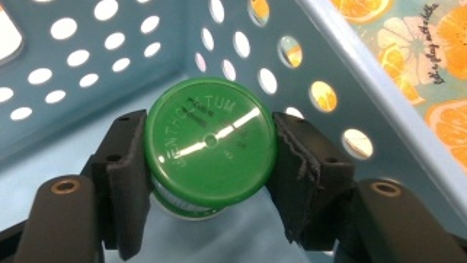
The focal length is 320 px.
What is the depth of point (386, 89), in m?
0.07
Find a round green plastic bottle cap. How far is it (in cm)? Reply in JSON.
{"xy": [210, 127], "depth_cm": 8.7}
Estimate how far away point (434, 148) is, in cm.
6.8
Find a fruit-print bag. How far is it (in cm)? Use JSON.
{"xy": [426, 32], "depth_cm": 16.7}
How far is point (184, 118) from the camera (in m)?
0.09
